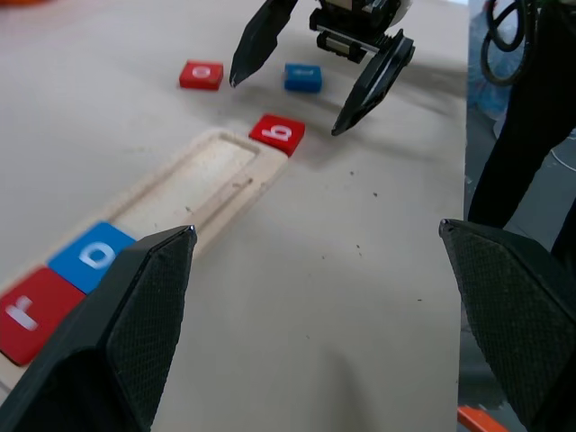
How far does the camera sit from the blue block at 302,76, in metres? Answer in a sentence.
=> The camera is separated from the blue block at 302,76 by 0.290 m.
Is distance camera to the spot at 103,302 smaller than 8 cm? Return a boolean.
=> True
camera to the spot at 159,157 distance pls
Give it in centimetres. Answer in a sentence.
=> The distance between the lens and the spot at 159,157 is 22.2 cm.
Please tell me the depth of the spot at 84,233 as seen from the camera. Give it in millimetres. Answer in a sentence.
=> The distance from the camera to the spot at 84,233 is 167 mm.
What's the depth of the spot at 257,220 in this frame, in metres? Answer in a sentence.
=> Measured from the camera, the spot at 257,220 is 0.194 m away.
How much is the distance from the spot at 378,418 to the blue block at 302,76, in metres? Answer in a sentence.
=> From the spot at 378,418 to the blue block at 302,76 it is 0.248 m.
